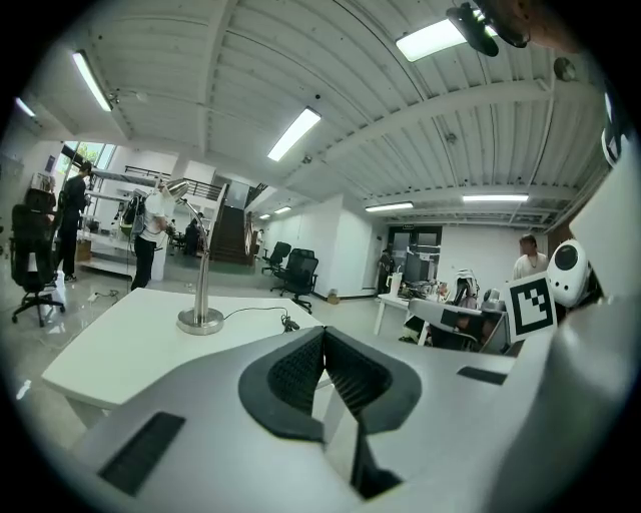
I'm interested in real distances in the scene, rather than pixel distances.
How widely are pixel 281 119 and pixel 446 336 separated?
2643 mm

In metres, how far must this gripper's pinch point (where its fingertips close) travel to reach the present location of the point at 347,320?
2.875

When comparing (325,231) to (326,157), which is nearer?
(326,157)

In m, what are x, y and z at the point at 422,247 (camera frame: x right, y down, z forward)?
(3.138, -0.187, 4.191)

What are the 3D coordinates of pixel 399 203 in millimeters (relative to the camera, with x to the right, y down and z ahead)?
(1603, -1032, 2827)

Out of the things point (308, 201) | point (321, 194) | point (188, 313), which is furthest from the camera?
point (308, 201)

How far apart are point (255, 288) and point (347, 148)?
136.60 inches

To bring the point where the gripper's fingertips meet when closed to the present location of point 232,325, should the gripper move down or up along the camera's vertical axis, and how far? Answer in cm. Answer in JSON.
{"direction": "down", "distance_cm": 19.4}

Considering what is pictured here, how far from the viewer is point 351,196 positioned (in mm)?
3853

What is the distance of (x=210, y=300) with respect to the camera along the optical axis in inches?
23.04

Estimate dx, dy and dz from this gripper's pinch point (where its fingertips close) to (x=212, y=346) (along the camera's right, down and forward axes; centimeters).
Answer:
(-30.2, 19.7, 21.1)

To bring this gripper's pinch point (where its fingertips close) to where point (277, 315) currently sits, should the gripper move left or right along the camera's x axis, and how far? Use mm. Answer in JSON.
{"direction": "left", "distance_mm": 199}

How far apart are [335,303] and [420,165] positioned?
3328mm

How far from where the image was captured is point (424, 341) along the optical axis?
1111 mm

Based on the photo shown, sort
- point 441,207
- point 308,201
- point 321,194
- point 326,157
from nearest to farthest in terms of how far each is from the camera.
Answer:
1. point 326,157
2. point 441,207
3. point 321,194
4. point 308,201

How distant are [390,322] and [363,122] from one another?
351.3 cm

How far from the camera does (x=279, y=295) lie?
3.315m

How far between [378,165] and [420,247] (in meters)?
3.078

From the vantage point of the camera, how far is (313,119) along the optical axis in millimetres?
1278

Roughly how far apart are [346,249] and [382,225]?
186.9 centimetres

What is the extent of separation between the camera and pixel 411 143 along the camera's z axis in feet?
5.628

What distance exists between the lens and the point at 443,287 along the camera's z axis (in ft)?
8.364

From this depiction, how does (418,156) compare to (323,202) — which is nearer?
(418,156)

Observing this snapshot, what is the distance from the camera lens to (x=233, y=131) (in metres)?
1.923

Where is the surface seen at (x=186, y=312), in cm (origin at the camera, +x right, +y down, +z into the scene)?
(-44.2, 19.2, 38.3)

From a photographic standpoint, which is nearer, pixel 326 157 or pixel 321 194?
pixel 326 157

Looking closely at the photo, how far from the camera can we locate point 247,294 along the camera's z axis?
2.905 m
